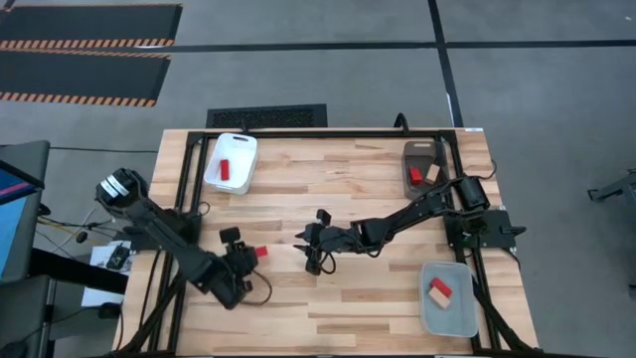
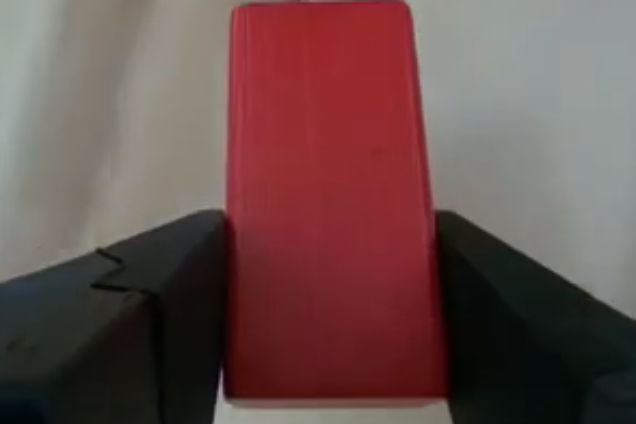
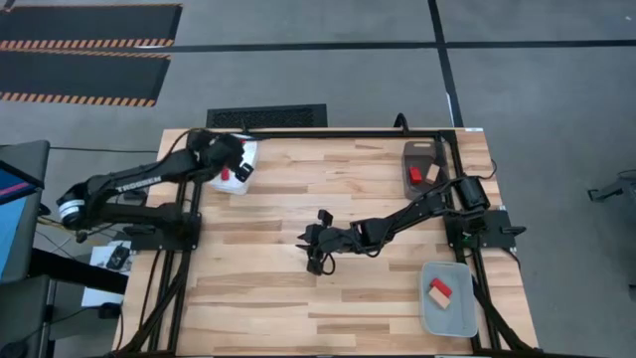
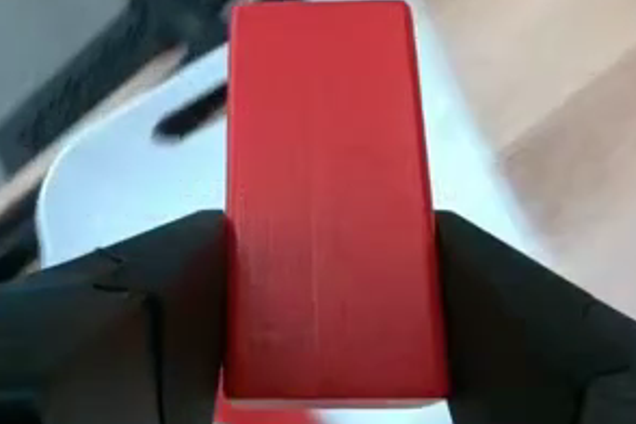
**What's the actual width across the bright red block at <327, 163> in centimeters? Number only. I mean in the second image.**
2.8

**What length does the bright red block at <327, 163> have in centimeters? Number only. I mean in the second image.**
5.8

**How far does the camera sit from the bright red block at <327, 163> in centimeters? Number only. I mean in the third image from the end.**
9.9

